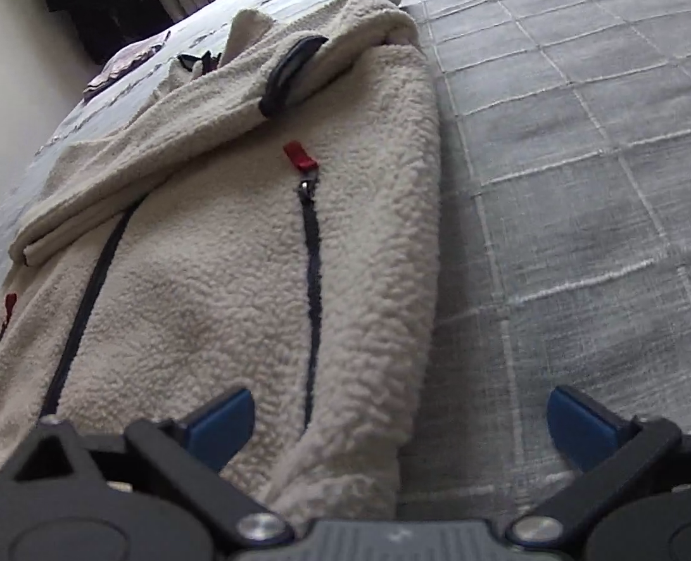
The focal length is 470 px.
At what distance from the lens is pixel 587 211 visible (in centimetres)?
17.6

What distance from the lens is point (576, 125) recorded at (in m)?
0.212

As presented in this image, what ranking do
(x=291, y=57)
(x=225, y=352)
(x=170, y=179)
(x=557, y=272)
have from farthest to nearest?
(x=170, y=179) > (x=291, y=57) > (x=225, y=352) > (x=557, y=272)

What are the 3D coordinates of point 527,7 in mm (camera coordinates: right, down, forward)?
(150, -236, 332)

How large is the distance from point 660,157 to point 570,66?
0.108m

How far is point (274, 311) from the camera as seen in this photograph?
0.202 metres

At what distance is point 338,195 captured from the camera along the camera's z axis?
23.7 cm

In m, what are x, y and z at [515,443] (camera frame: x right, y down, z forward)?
(0.053, 0.052, 0.135)

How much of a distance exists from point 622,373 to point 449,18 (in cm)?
37.2

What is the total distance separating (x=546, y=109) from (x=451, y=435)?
185mm

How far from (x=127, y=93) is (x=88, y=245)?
0.772 metres

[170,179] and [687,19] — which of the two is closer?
[687,19]

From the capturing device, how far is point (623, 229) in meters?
0.162

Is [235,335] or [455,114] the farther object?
[455,114]

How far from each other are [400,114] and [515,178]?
0.228 ft

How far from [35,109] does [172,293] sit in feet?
7.292

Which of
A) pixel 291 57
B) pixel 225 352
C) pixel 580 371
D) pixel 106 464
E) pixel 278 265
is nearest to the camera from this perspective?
pixel 106 464

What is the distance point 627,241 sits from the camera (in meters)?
0.158

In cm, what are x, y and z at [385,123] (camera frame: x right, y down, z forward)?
(2.1, -8.7, 25.0)

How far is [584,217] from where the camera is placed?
175 millimetres

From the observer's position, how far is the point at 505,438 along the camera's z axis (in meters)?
0.138

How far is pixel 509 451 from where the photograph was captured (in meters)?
0.135
